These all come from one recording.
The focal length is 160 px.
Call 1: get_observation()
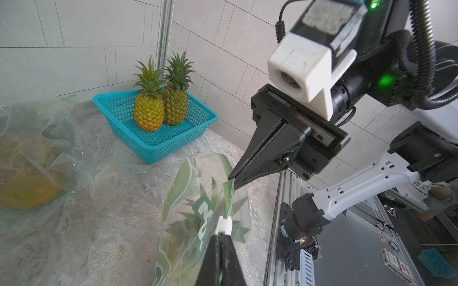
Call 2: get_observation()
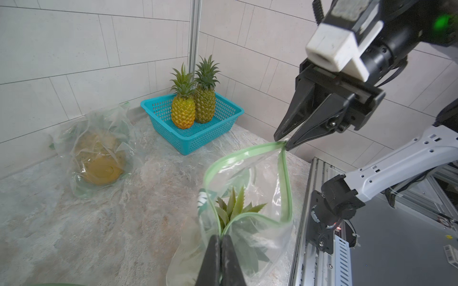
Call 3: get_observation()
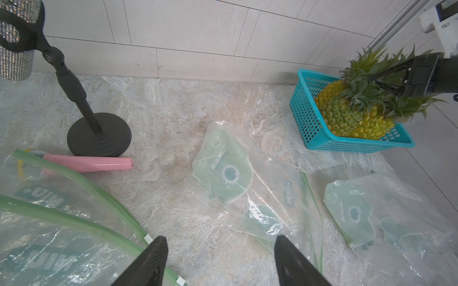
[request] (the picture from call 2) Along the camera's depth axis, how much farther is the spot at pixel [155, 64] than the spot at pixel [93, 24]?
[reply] 21cm, approximately.
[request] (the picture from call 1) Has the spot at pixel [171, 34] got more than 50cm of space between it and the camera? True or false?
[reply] true
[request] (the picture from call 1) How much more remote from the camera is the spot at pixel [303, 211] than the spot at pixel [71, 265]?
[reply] 15cm behind.
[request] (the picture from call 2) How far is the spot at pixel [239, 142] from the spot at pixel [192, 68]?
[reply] About 44cm, straight-line.
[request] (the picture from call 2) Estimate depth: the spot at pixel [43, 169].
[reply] About 43cm.
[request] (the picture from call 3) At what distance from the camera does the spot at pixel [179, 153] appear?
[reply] The depth is 37cm.
